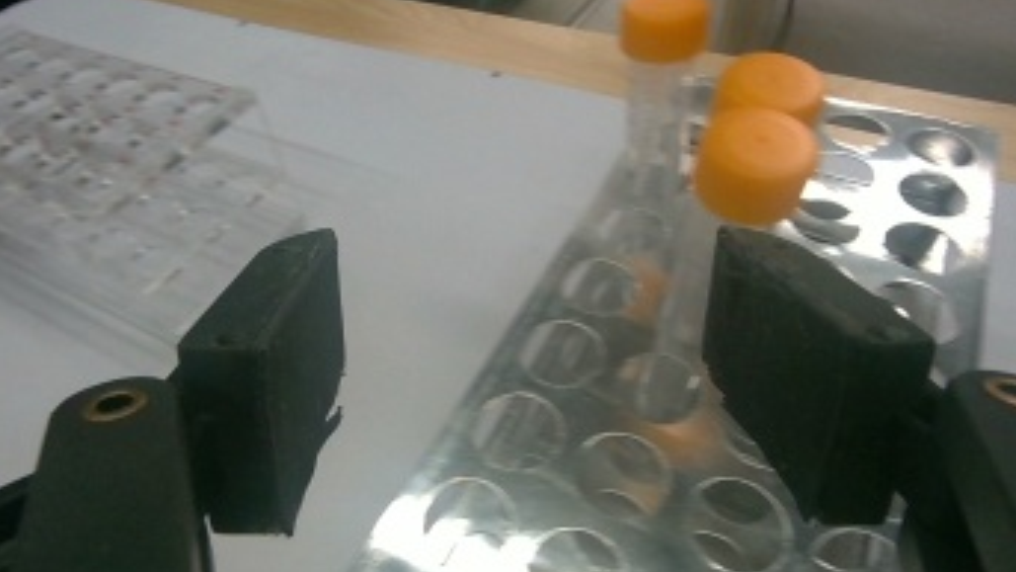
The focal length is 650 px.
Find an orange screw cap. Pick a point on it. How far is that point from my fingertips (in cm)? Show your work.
Where the fingertips would meet: at (530, 319), depth ≈ 11.2 cm
Orange screw cap: at (768, 81), depth ≈ 12.7 cm
Ahead = object depth - fingertip depth = 12.7 - 11.2 = 1.5 cm
Right of the fingertips ≈ 4.9 cm
Down from the fingertips ≈ -4.6 cm
Distance = sqrt(ahead^2 + right^2 + down^2) = sqrt(1.5^2 + 4.9^2 + (-4.6)^2) = 6.9 cm
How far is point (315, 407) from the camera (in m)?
0.088
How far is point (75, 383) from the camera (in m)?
0.253
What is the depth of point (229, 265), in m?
0.287
